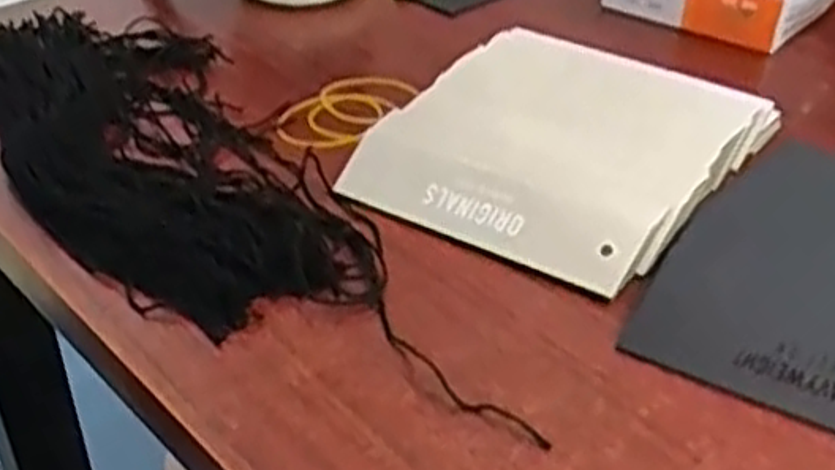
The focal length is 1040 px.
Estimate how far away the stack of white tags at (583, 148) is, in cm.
43.3
